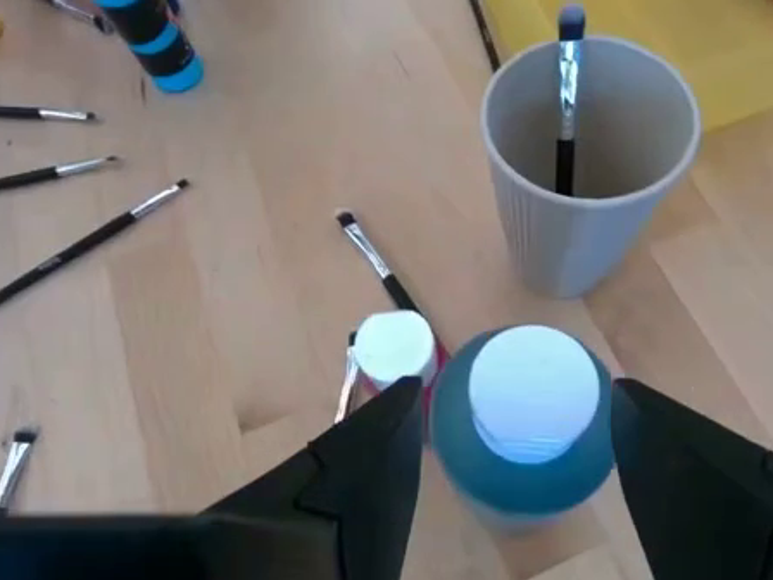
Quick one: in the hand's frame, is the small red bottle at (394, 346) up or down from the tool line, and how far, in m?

Down: 0.023 m

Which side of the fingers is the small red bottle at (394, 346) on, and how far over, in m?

Left: 0.036 m

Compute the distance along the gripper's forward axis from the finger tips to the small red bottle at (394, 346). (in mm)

75 mm

